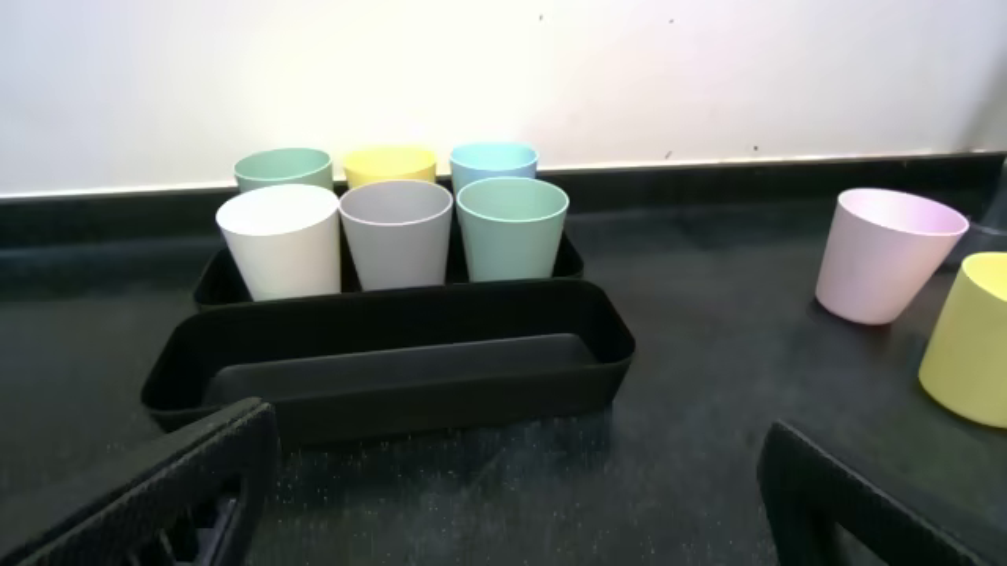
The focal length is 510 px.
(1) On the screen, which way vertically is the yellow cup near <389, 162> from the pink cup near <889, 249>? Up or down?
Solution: up
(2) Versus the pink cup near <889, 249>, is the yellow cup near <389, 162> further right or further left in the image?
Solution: left
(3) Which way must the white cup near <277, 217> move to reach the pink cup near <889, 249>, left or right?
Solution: right
